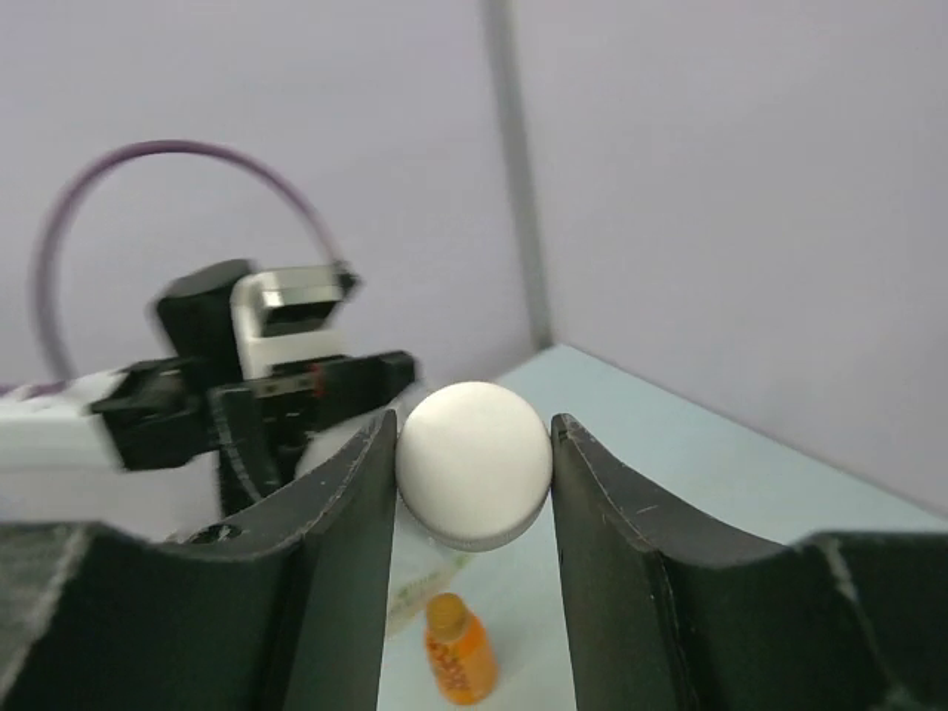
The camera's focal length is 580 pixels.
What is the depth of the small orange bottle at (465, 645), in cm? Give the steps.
Real span ~ 5.9 cm
Edges: (428, 658), (487, 639)
Apparent span = sqrt((487 - 428)**2 + (658 - 639)**2) = 62 px
Depth = focal length * real span / apparent span = 580 * 5.9 / 62 = 55.2 cm
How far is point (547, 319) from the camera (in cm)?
116.0
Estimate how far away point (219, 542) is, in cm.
6.9
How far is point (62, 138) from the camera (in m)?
0.65
